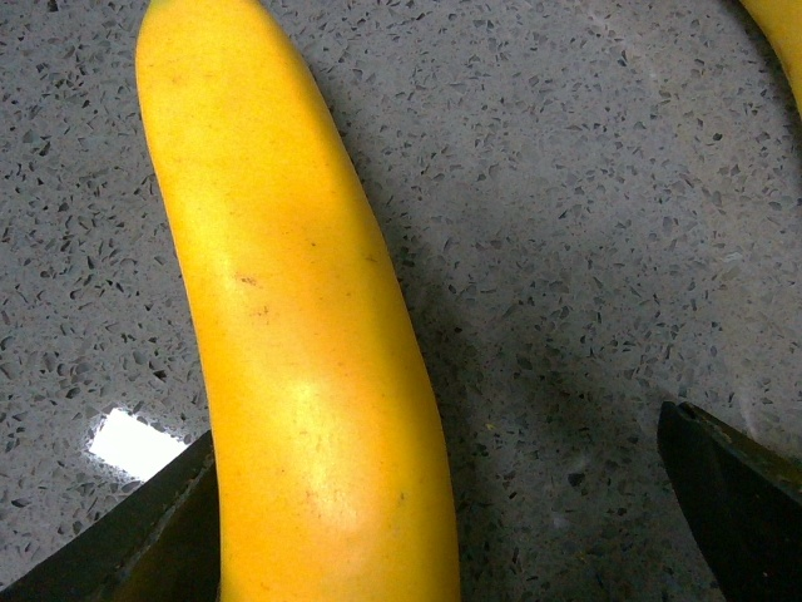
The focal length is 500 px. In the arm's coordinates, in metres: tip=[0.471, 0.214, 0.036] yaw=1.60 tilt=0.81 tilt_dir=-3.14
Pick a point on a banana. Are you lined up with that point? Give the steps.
Banana: at (338, 502)
Spot straight below the gripper: (440, 418)
Error right in the picture ~ -0.017 m
Error up in the picture ~ -0.013 m
Picture right, in the arm's axes = (cos(yaw), sin(yaw)) = (cos(1.60), sin(1.60)) = (-0.029, 1.000)
Picture up, in the arm's axes = (-sin(yaw), cos(yaw)) = (-1.000, -0.029)
Move = error right * picture right + error up * picture up = -0.017 * (-0.029, 1.000) + (-0.013) * (-1.000, -0.029) = (0.013, -0.017) m
New position = tip + move = (0.471, 0.214) + (0.013, -0.017) = (0.484, 0.197) m
Distance to move = sqrt(0.013**2 + (-0.017)**2) = 0.021 m
Lined up (within 0.02 m)? 0.021 >= 0.02, so no
